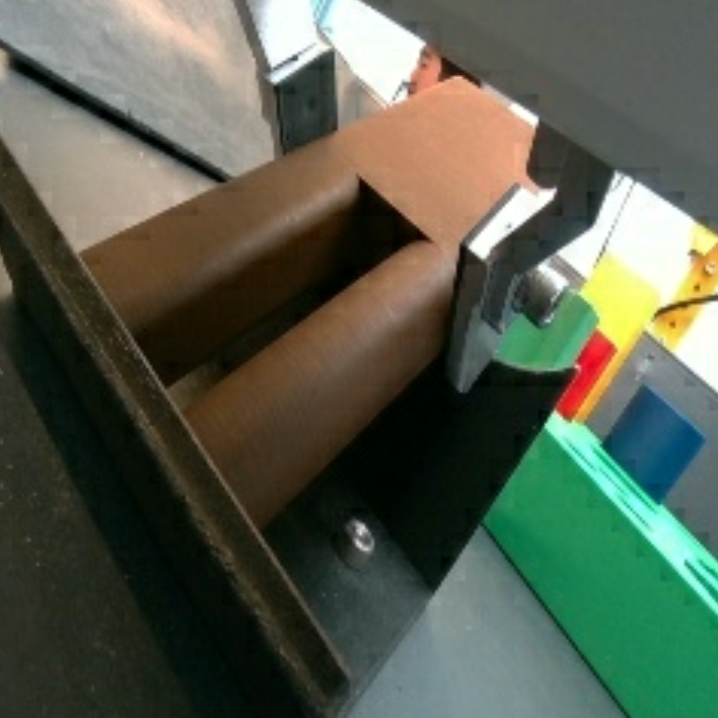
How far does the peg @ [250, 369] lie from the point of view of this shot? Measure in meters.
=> 0.103 m
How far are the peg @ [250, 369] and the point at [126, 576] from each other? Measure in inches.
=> 1.5 in
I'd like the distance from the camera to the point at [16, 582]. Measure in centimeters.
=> 7.9 cm
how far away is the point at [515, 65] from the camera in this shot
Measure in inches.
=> 2.9 in
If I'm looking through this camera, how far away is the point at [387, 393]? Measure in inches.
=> 4.6 in
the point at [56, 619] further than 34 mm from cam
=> Yes
